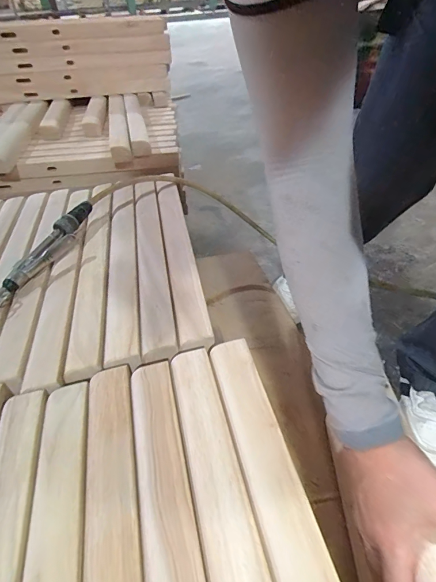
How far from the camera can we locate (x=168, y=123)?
0.90m

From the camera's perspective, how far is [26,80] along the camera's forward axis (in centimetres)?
94.0

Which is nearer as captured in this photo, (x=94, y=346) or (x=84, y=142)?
(x=94, y=346)

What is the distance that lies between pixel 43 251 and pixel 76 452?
0.28 m

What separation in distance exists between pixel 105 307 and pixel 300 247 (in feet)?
0.82

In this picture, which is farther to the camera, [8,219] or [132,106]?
[132,106]

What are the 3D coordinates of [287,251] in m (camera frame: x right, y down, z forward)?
(0.056, -0.032, 0.284)

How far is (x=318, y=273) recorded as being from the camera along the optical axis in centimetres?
26.6

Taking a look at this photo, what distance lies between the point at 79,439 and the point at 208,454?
4.36 inches

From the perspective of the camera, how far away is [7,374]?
1.154 ft

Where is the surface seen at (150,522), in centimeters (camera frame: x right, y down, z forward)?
(-4.7, 16.1, 24.9)

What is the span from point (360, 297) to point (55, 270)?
15.12 inches

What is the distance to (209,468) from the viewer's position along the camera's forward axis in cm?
27.2

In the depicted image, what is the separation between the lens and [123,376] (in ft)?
1.12

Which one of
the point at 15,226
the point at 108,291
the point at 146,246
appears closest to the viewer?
the point at 108,291

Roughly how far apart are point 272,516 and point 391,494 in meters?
0.08

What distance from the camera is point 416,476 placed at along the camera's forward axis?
23.9 centimetres

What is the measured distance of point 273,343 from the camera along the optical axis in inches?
23.40

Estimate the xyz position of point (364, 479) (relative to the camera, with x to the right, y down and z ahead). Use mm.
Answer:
(107, 137, 260)

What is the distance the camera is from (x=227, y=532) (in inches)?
9.54

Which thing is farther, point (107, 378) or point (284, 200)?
point (107, 378)

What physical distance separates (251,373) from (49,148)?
72.0cm

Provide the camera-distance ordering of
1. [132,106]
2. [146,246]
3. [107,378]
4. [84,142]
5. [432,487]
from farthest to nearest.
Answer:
[132,106]
[84,142]
[146,246]
[107,378]
[432,487]
